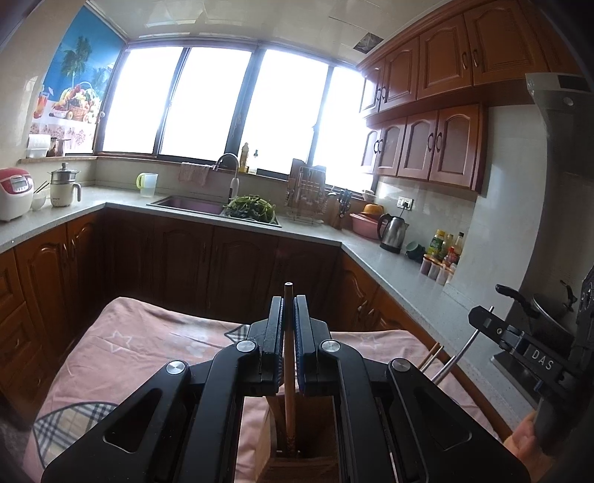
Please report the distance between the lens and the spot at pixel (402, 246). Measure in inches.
54.6 inches

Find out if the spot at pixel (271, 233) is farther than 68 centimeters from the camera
Yes

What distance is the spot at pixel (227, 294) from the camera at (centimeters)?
130.8 centimeters

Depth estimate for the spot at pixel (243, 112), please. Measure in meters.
1.655 meters

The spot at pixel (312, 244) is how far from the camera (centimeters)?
126.9 centimeters

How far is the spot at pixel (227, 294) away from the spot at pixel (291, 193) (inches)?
30.6 inches

